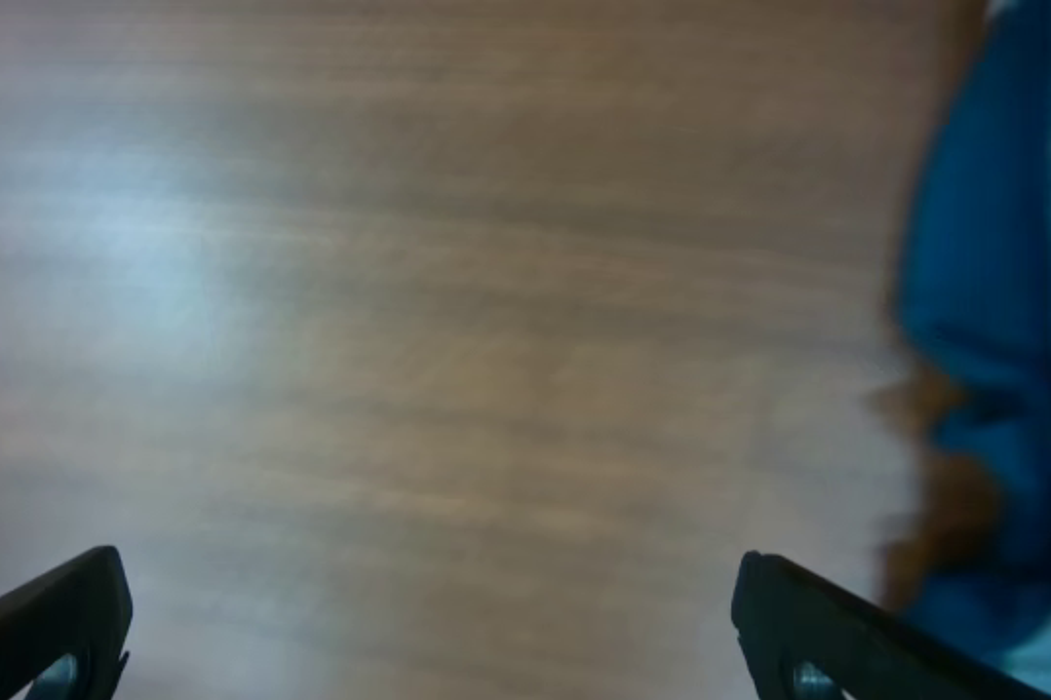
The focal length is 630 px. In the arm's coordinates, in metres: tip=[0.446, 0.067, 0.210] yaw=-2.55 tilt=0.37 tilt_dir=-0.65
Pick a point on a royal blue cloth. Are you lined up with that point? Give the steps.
Royal blue cloth: at (977, 262)
Spot straight below the gripper: (502, 385)
Offset right in the image ≈ 0.200 m
Offset up in the image ≈ 0.059 m
Image right, in the arm's axes = (cos(yaw), sin(yaw)) = (cos(-2.55), sin(-2.55)) = (-0.830, -0.558)
Image up, in the arm's axes = (-sin(yaw), cos(yaw)) = (0.558, -0.830)
Move = offset right × image right + offset up × image up = 0.200 × (-0.830, -0.558) + 0.059 × (0.558, -0.830) = (-0.133, -0.161) m
Goal = tip + move = (0.446, 0.067) + (-0.133, -0.161) = (0.313, -0.094) m
Length of the move = √((-0.133)² + (-0.161)²) = 0.209 m
Lined up (within 0.02 m)? 0.209 ≥ 0.02, so no
